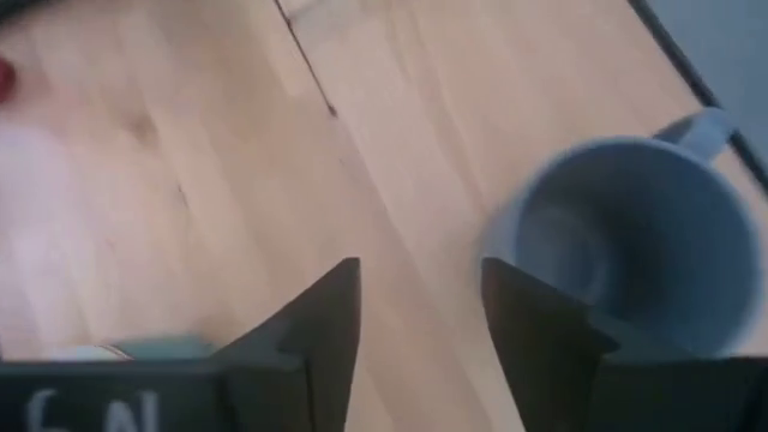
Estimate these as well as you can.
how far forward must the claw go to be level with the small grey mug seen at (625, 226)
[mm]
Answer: About 74 mm along the axis.
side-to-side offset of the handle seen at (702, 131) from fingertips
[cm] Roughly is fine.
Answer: Maybe 11 cm right.
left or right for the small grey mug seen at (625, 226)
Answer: Right, that's it.
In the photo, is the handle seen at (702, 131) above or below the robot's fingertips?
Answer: In the photo, the handle seen at (702, 131) is above the robot's fingertips.
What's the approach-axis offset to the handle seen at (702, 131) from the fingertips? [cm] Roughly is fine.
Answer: Approx. 6 cm.
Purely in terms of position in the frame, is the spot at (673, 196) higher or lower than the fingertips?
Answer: The spot at (673, 196) is higher in the frame.
